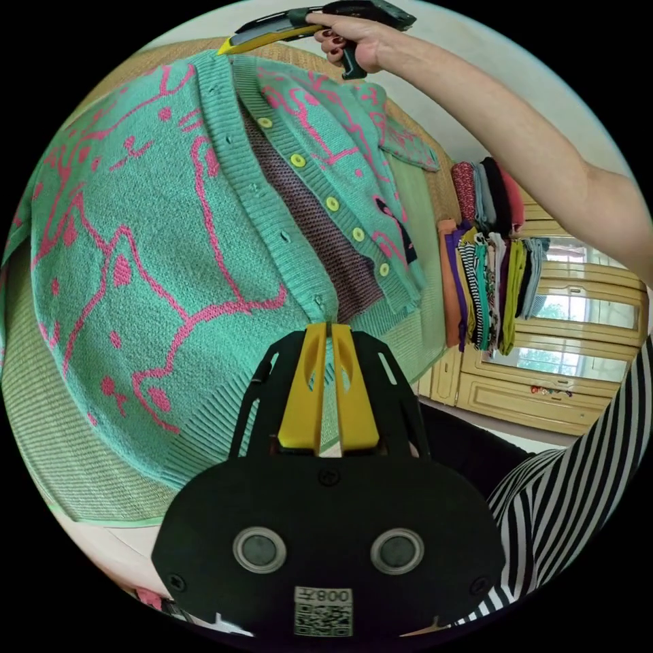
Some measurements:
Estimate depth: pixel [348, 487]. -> 0.044m
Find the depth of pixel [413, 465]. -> 0.047m
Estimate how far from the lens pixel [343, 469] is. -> 0.048m
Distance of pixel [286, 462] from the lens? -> 0.050m
